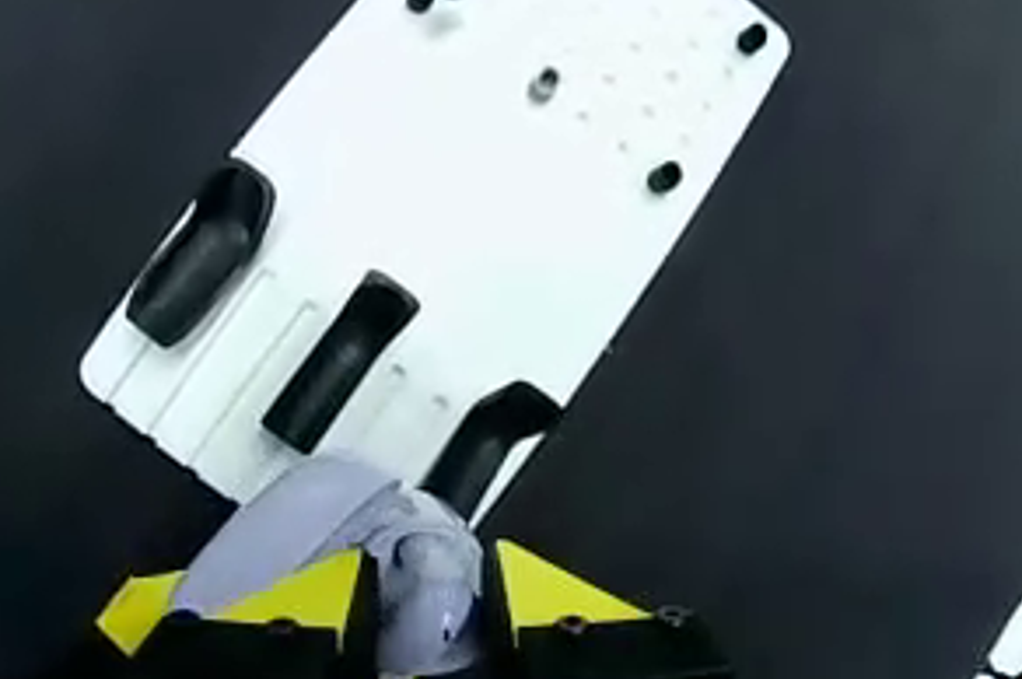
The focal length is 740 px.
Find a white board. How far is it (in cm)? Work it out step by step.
Pixel: (414, 155)
Opposite edges: (285, 92), (612, 339)
Span in pixels = √((612 − 285)² + (339 − 92)²) = 410 px
Real span ≈ 15.7 cm
Depth = focal length × real span / span in pixels = 740 × 15.7 / 410 = 28.3 cm
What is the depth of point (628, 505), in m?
0.284
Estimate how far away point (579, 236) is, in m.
0.282
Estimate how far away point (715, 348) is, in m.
0.293
